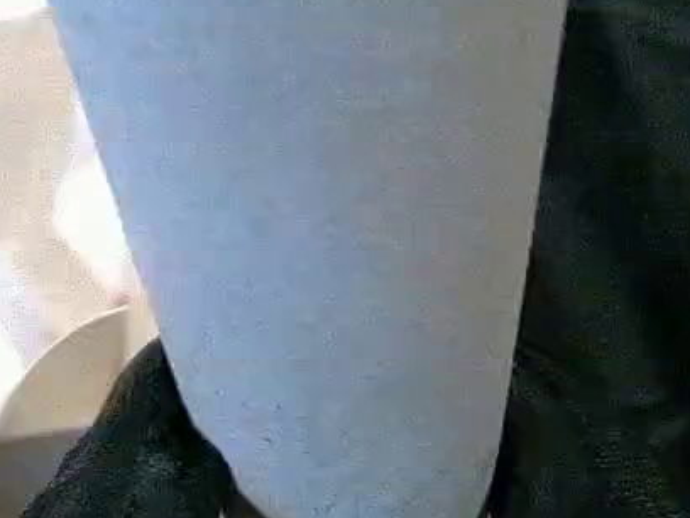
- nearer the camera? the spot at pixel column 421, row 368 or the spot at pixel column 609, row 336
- the spot at pixel column 421, row 368
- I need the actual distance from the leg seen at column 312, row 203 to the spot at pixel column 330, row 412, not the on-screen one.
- 23 mm
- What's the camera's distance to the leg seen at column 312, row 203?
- 53 mm
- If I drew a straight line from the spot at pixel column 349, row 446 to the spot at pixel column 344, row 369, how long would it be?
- 11 mm
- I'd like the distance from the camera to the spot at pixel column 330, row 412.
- 65 mm
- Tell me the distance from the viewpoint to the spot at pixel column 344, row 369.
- 62 mm
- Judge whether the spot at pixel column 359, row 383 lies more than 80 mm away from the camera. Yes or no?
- no
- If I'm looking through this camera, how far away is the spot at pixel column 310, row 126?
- 49 mm
